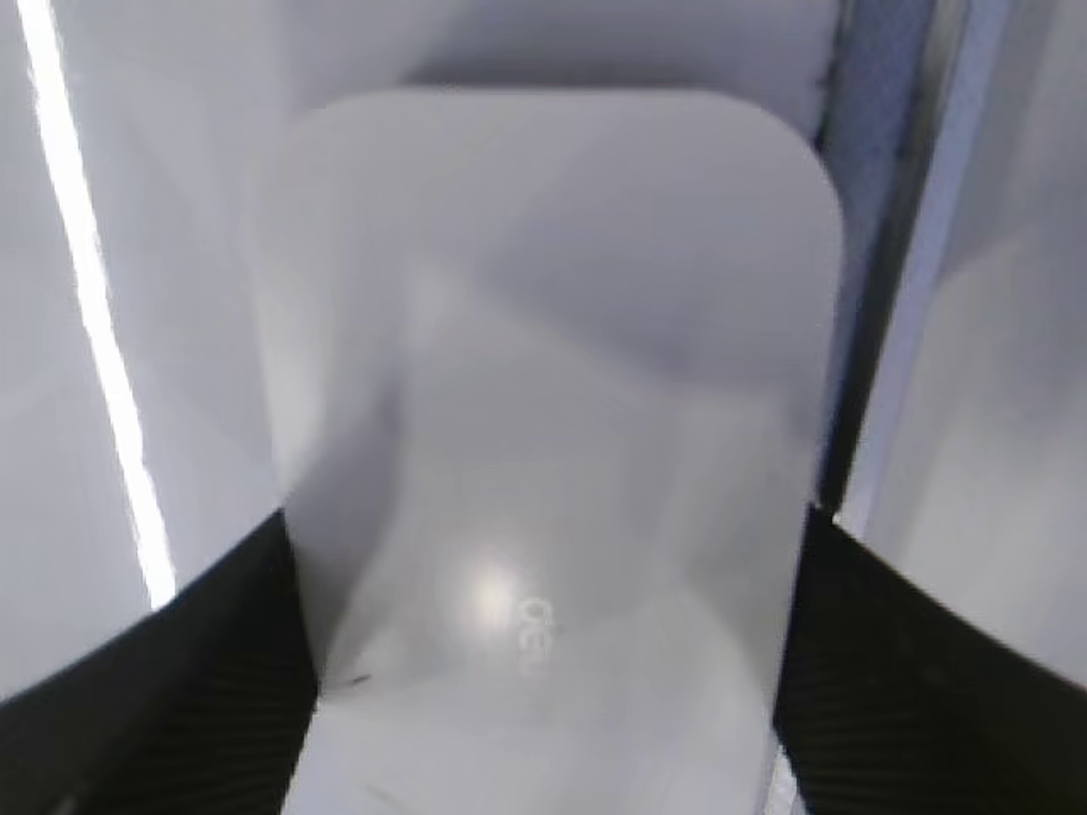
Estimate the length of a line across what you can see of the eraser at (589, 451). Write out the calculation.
Actual size ≈ 6.1 cm
Opposite edges: (275, 451), (817, 451)
Size in the image = 817 - 275 = 542 px
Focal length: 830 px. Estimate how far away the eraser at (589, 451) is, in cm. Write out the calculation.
Depth = focal length × actual size / size in the image = 830 × 6.1 / 542 = 9.3 cm
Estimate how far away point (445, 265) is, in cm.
8.7
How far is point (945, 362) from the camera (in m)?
0.122
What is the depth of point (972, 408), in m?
0.126
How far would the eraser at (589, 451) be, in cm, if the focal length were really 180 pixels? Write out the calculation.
Depth = focal length × actual size / size in the image = 180 × 6.1 / 542 = 2.0 cm
